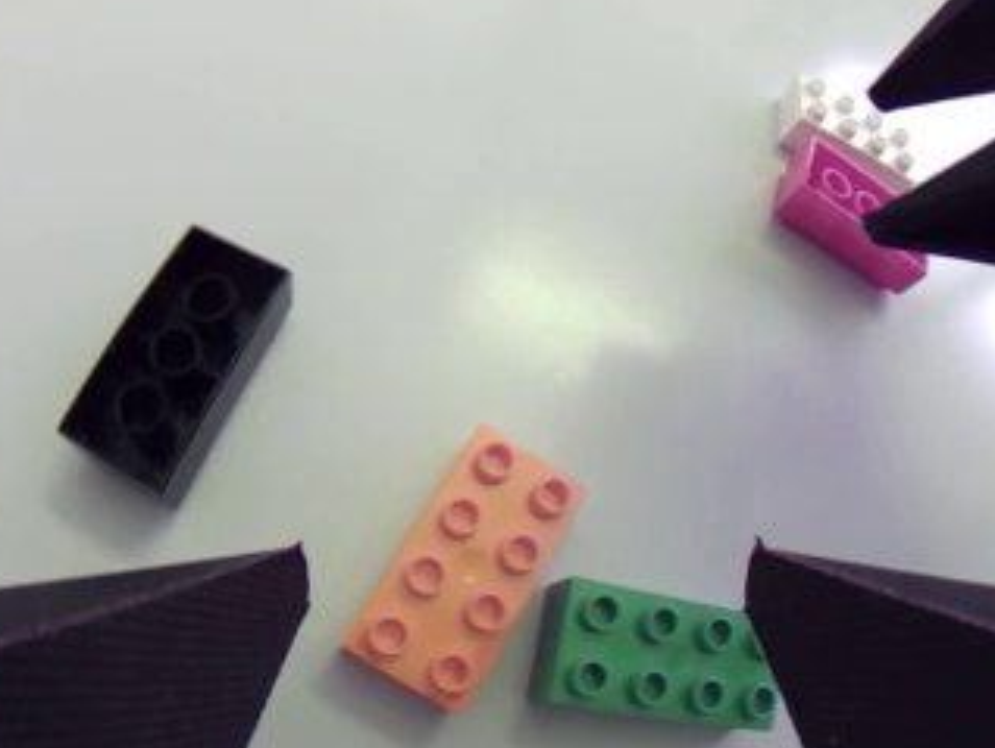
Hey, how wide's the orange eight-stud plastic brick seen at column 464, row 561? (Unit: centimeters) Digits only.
3.2

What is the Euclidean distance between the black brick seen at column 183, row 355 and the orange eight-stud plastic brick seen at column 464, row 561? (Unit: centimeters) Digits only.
8.5

